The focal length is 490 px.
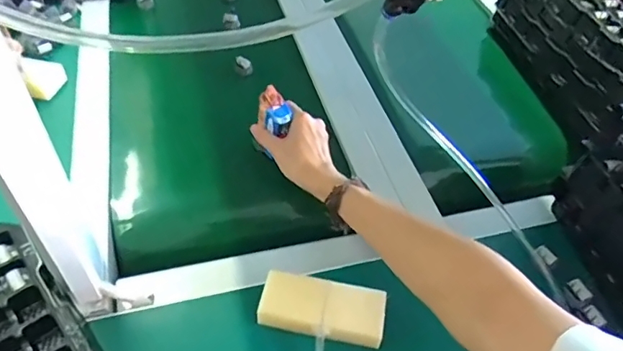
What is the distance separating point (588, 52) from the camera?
2.215 ft

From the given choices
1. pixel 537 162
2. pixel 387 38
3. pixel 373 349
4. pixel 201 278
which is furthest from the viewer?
pixel 387 38

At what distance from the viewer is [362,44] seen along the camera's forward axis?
1084 millimetres

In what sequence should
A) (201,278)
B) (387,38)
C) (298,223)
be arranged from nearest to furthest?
(201,278), (298,223), (387,38)

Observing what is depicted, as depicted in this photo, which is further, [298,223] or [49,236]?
[298,223]

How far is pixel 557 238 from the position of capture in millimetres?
590

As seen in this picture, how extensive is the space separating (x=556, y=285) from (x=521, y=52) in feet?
1.436

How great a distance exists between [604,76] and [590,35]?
0.065 metres

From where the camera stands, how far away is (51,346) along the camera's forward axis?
458 millimetres

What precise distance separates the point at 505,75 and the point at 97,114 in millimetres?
660

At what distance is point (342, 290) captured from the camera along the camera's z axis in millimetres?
484

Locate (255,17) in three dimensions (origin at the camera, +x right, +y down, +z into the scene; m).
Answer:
(-0.104, -0.294, 0.919)

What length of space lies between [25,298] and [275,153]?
11.67 inches

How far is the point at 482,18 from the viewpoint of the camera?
2.993ft

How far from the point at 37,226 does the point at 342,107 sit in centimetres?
43.4

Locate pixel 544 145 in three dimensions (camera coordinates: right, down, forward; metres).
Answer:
(0.351, -0.045, 0.741)

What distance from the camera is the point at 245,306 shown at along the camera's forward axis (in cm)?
50.3

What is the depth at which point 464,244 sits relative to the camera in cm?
39.8

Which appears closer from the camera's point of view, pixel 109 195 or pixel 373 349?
pixel 373 349

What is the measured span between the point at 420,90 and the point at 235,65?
1.428ft

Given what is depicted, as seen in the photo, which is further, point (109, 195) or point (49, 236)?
point (109, 195)

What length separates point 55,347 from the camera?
0.459m

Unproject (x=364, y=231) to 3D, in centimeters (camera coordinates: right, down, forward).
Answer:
(5.2, 5.6, 48.9)
